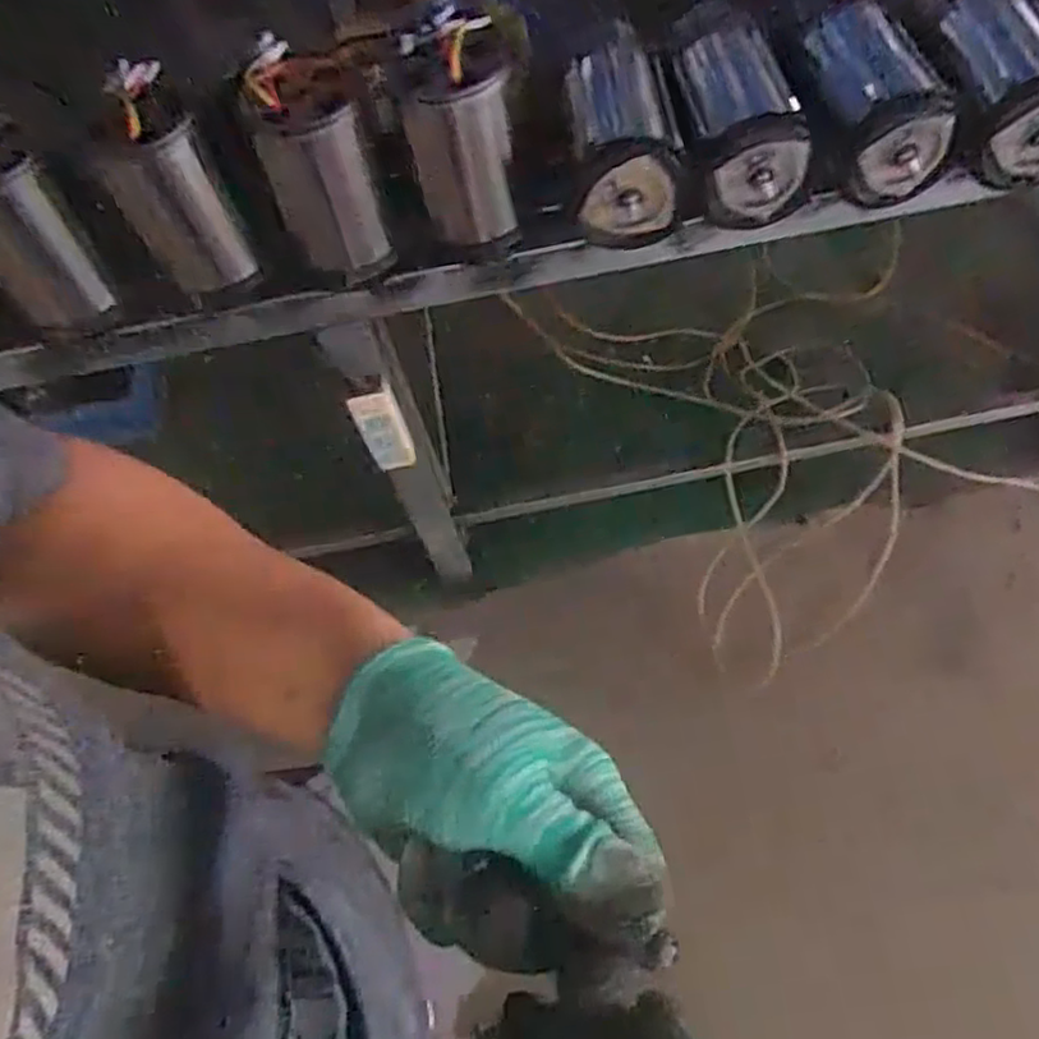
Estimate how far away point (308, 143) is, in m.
0.826
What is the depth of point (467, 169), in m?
0.826
